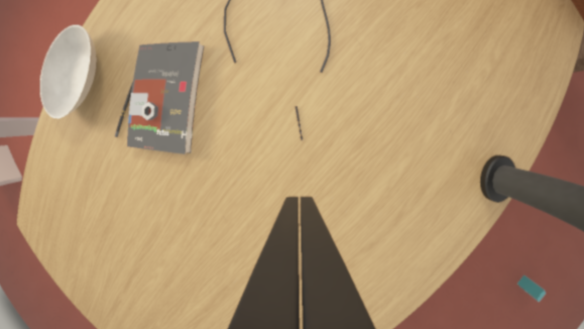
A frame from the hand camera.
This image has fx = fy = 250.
Q1. How far is it from the bowl at (68, 72) over to the book at (169, 92)?
(A) 0.331 m
(B) 0.188 m
A1. (A)

Q2. Work out how far the bowl at (68, 72) is from the camera's viewpoint.
(A) 0.397 m
(B) 0.267 m
A2. (A)

Q3. Find the depth of the spot at pixel (418, 316).
(A) 0.305 m
(B) 0.612 m
(C) 1.230 m
A3. (C)

Q4. Who's farther from the camera here, the spot at pixel (529, 304) or the book at (169, 92)?
(A) the spot at pixel (529, 304)
(B) the book at (169, 92)
A4. (A)

Q5. What is the distance between the camera and the pen at (123, 112)?
(A) 0.820 m
(B) 0.093 m
(C) 0.398 m
(D) 0.193 m
A5. (C)

Q6. What distance is the nut at (146, 109) from the camera at?
(A) 0.155 m
(B) 0.100 m
(C) 0.371 m
(D) 0.240 m
A6. (C)

